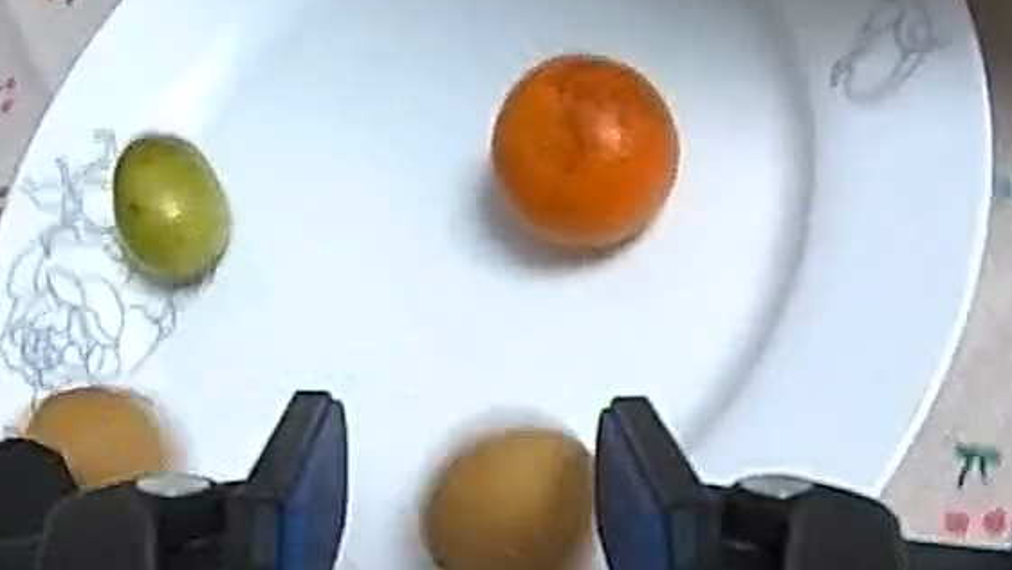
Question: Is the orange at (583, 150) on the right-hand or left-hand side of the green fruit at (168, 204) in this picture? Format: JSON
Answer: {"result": "right"}

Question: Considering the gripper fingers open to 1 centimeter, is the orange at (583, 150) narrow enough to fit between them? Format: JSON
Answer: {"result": false}

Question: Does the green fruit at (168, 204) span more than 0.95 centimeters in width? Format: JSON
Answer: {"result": true}

